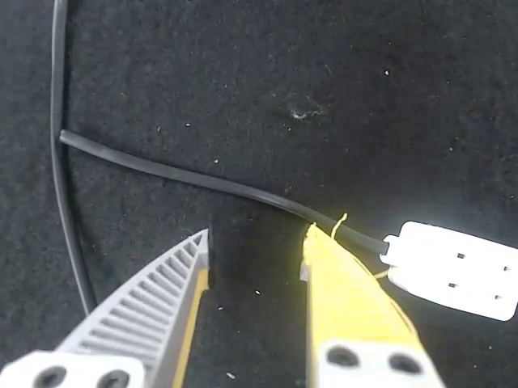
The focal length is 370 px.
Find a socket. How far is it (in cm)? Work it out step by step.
Position in the image: (452, 271)
Opposite edges: (442, 304), (461, 233)
Apparent size = sqrt((461 - 442)^2 + (304 - 233)^2) = 73 px
Physical size ≈ 2.9 cm
Distance = focal length * physical size / apparent size = 370 * 2.9 / 73 = 14.7 cm
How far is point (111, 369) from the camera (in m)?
0.07
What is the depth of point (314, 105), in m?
0.15
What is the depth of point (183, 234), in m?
0.14
